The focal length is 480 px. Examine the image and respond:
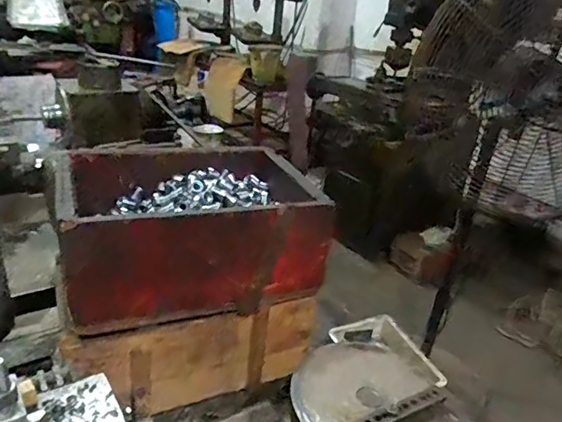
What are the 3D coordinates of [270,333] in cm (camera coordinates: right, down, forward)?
(-1.6, 18.4, 71.9)

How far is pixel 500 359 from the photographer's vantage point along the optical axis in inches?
81.47

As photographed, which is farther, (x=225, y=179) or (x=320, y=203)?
(x=225, y=179)

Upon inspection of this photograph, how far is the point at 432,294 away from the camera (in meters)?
2.350

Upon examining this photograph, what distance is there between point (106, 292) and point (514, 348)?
202.9cm

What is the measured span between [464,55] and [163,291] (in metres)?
1.212

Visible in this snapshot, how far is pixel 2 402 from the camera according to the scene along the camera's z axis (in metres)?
0.410

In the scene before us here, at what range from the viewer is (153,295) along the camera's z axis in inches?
23.81

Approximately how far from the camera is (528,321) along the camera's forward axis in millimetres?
2119

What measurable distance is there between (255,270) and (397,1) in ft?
6.553

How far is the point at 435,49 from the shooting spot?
4.781 ft

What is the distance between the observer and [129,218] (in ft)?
1.774

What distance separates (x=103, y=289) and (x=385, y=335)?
1.696 ft

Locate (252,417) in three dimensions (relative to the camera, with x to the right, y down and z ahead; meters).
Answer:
(-0.033, 0.240, 0.556)

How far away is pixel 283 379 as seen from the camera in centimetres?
75.2

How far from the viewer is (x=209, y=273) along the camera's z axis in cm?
62.8

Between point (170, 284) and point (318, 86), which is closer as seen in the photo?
point (170, 284)

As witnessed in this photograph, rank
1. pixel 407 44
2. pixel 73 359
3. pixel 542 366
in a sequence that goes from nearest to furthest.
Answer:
pixel 73 359
pixel 542 366
pixel 407 44

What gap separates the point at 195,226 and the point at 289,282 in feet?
0.602

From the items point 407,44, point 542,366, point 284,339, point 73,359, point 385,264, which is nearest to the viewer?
point 73,359

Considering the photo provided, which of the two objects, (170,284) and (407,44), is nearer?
(170,284)

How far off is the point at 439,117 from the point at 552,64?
1.057 metres

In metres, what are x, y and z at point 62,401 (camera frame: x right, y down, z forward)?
(-0.212, 0.184, 0.463)
